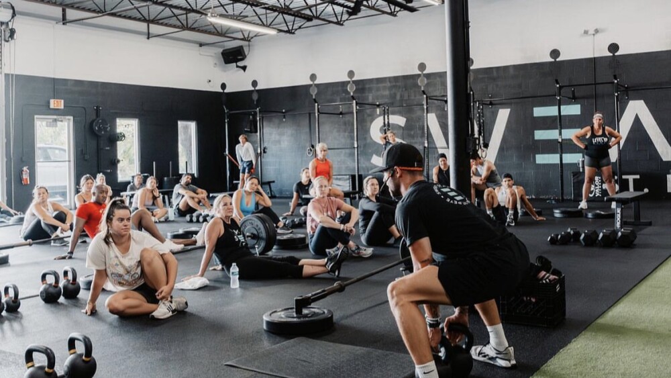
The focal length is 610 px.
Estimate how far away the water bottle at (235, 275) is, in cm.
462.1
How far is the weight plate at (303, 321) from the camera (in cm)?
336.9
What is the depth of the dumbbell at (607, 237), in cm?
580.5
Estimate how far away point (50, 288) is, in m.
4.270
